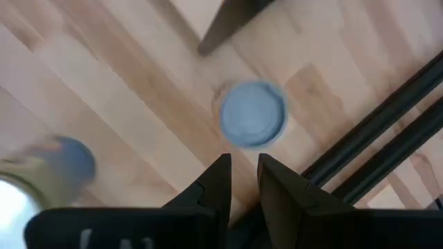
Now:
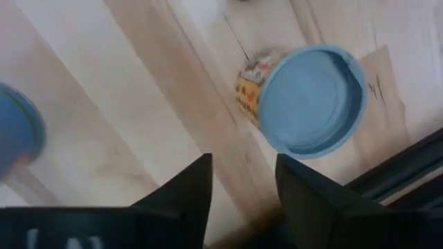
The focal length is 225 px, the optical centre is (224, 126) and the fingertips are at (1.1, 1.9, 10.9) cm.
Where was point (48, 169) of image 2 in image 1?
[100, 187]
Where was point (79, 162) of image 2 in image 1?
[120, 179]
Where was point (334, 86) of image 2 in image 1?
[269, 101]
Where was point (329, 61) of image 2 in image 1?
[261, 89]
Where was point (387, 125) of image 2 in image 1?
[330, 116]
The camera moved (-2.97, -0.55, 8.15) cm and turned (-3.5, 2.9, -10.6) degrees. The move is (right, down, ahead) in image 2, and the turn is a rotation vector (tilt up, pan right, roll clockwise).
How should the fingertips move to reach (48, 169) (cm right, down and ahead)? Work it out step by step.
In image 1: (100, 187)
Lens distortion: small
Corrected for the turn = (100, 187) rotated by (3.5, -2.9, 10.6) degrees = (78, 149)
Disparity in x = 78 − 48 = 30 px
Pixels from centre = 78 − 224 = -146 px
Depth = (focal length × move right − pixels from centre × move ahead) ÷ disparity = (225 × (-2.97) − (-146) × 8.15) ÷ 30 = (-668.25 − (-1189.9)) ÷ 30 = 521.65 ÷ 30 = 17.4 cm
Right of the camera ≈ -13.8 cm
Down from the camera ≈ 3.4 cm
From the fingertips = (right, down, depth) − fingertips = (-13.8, 3.4, 17.4) − (1.1, 1.9, 10.9) = (-14.9, 1.5, 6.5) cm
Between the fingers? no
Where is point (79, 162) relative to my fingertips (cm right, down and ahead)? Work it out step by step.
In image 1: (120, 179)
Lens distortion: small
Corrected for the turn = (120, 179) rotated by (3.5, -2.9, 10.6) degrees = (100, 145)
Disparity in x = 100 − 79 = 21 px
Pixels from centre = 100 − 224 = -124 px
Depth = (focal length × move right − pixels from centre × move ahead) ÷ disparity = (225 × (-2.97) − (-124) × 8.15) ÷ 21 = (-668.25 − (-1010.6)) ÷ 21 = 342.35 ÷ 21 = 16.3 cm
Right of the camera = (x − centre x) × depth ÷ focal length = (79 − 224) × 16.3 ÷ 225 = -10.5 cm
Down from the camera = (y − centre y) × depth ÷ focal length = (162 − 126) × 16.3 ÷ 225 = 2.6 cm
From the fingertips = (right, down, depth) − fingertips = (-10.5, 2.6, 16.3) − (1.1, 1.9, 10.9) = (-11.6, 0.7, 5.4) cm
Between the fingers? no
